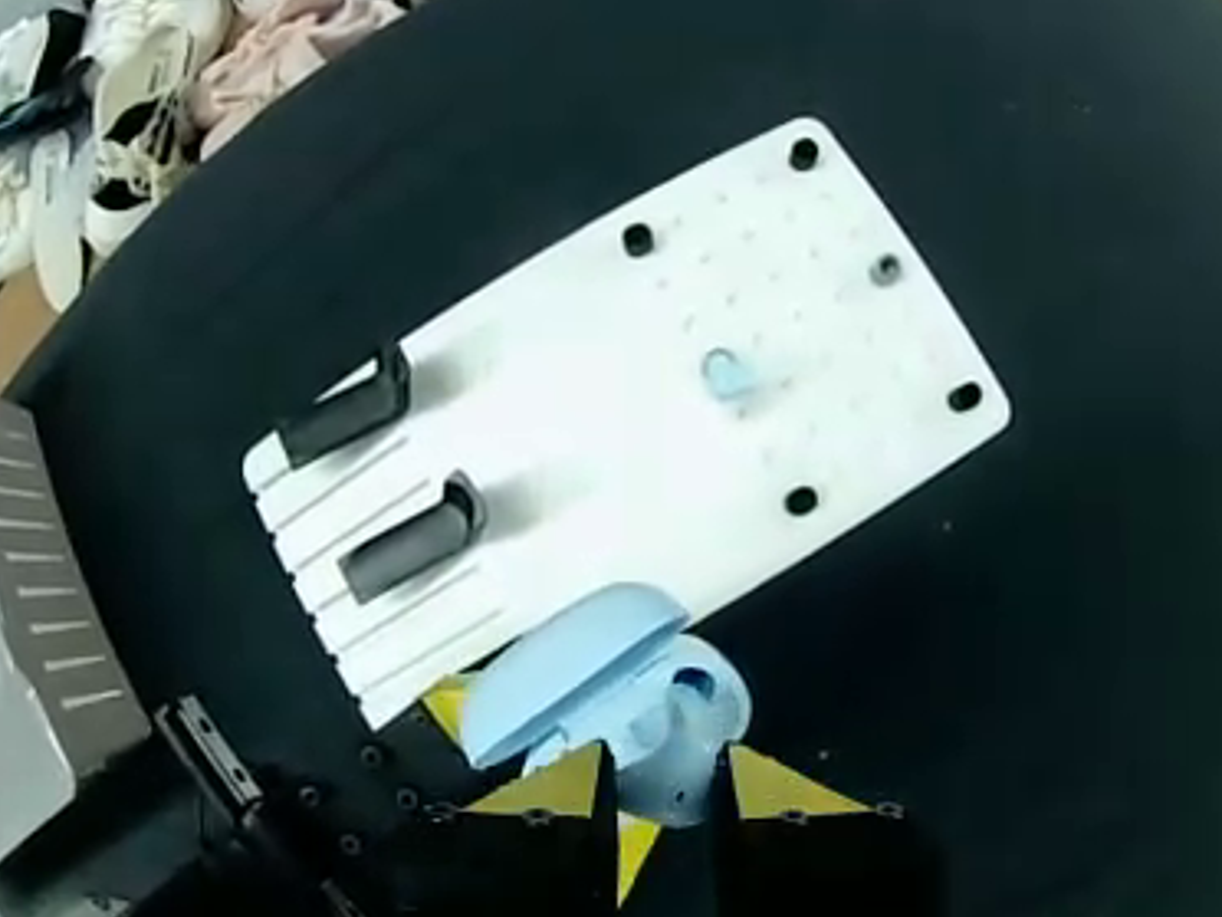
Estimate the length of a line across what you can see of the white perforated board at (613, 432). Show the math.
Actual span ~ 15.8 cm
Opposite edges: (516, 267), (716, 607)
Apparent span = sqrt((716 - 516)**2 + (607 - 267)**2) = 394 px
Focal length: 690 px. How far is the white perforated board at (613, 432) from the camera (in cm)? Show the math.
Distance from the camera = focal length * actual span / apparent span = 690 * 15.8 / 394 = 27.7 cm
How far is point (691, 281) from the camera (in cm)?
26.7
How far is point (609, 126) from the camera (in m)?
0.279
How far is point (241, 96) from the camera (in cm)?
44.9
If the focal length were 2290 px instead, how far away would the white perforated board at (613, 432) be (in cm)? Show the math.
Distance from the camera = focal length * actual span / apparent span = 2290 * 15.8 / 394 = 91.8 cm
